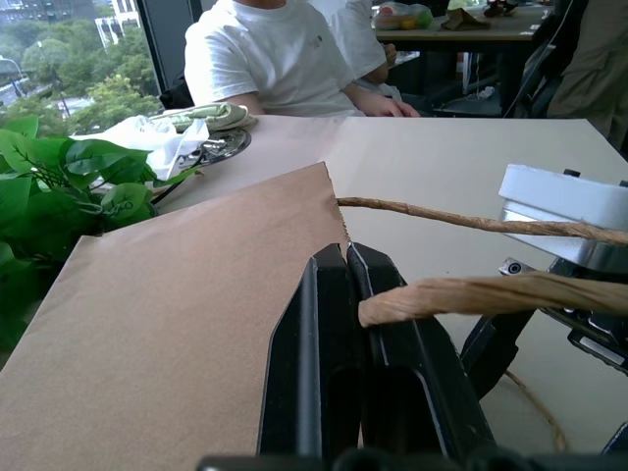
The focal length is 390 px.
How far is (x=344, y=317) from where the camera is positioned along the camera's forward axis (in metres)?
0.065

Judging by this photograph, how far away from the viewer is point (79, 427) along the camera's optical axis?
0.402ft

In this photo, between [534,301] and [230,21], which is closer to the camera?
[534,301]

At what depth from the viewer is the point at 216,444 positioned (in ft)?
0.353

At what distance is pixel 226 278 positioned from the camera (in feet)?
0.493

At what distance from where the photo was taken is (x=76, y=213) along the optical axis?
344 mm

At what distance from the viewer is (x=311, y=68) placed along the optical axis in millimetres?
948

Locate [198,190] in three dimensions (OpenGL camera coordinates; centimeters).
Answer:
(-15.6, 6.4, -50.3)

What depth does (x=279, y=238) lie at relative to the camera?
15.2cm

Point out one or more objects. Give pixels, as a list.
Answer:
- twine handle (461, 295)

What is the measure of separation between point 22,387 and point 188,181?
0.413 meters

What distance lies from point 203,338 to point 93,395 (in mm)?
42

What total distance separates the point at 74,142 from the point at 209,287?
333 millimetres

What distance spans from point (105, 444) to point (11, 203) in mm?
275

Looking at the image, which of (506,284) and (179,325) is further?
(179,325)

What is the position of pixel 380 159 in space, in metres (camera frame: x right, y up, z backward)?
(0.086, 0.112, -0.541)

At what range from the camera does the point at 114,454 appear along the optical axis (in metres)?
0.113

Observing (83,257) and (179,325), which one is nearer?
(179,325)
